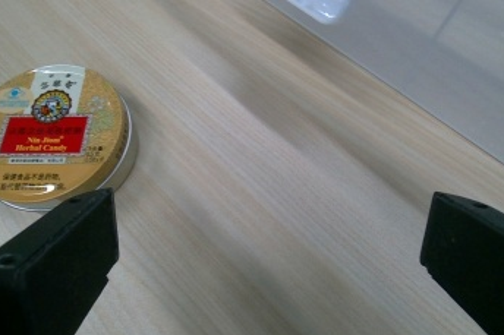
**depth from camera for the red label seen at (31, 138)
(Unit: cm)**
around 13.8 centimeters

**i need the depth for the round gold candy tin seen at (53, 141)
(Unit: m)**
around 0.137 meters

